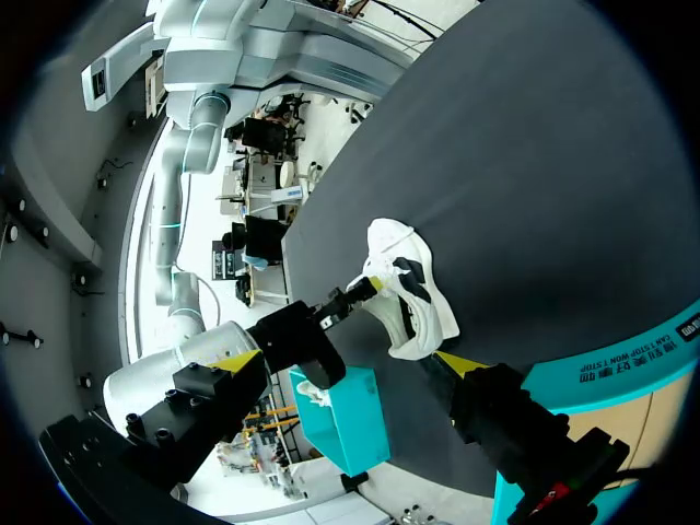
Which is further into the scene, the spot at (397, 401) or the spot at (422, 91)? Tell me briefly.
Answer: The spot at (397, 401), by depth.
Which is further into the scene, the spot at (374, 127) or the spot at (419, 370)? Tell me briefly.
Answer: The spot at (374, 127), by depth.
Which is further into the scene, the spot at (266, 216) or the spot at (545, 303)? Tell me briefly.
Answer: The spot at (266, 216), by depth.
